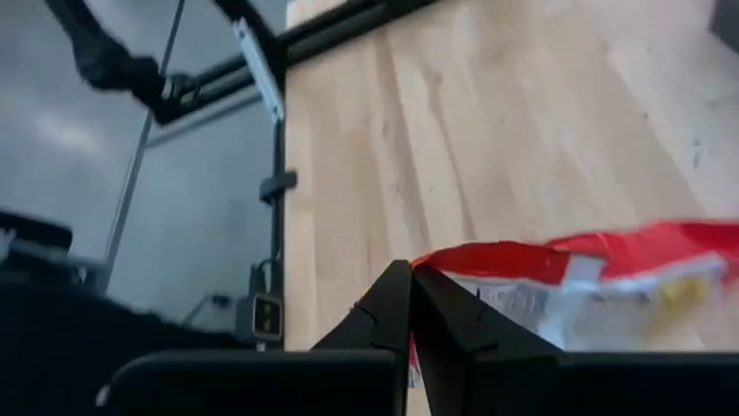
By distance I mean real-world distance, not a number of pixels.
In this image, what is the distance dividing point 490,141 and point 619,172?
0.13m

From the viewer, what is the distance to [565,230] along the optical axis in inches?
13.95

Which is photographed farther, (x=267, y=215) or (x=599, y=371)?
(x=267, y=215)

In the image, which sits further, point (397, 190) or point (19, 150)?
point (19, 150)

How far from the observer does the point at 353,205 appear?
18.41 inches

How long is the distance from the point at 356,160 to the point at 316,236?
0.376 ft

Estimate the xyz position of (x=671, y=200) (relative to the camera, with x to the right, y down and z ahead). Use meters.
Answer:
(0.269, -0.009, 0.330)

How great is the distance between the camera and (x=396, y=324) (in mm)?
67

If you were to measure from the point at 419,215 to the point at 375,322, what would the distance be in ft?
1.19

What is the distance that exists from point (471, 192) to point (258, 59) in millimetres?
389

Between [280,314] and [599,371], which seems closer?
[599,371]

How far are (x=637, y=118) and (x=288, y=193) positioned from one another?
420 mm

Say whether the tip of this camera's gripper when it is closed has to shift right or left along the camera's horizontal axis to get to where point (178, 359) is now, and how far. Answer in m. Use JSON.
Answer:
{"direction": "left", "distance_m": 0.028}

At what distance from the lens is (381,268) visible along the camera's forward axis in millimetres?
414

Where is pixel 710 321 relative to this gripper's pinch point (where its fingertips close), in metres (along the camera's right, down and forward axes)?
(0.245, 0.066, 0.169)

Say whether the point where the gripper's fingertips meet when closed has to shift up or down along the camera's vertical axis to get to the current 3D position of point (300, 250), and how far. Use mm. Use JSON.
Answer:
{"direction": "down", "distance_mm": 32}

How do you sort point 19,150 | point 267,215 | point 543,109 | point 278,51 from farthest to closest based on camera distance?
point 19,150, point 267,215, point 278,51, point 543,109

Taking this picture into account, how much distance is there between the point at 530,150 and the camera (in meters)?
0.41

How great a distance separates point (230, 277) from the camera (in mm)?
1504

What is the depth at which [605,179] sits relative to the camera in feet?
1.18

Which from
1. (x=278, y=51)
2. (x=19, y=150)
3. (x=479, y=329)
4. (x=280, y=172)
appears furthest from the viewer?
(x=19, y=150)

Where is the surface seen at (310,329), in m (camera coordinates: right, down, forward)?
(-0.068, 0.134, 0.417)

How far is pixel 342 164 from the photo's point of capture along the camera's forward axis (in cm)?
50.6

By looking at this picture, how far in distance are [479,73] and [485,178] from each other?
0.520ft

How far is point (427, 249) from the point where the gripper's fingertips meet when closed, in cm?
29.9

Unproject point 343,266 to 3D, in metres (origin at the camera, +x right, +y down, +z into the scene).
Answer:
(-0.032, 0.066, 0.435)

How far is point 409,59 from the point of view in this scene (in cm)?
54.2
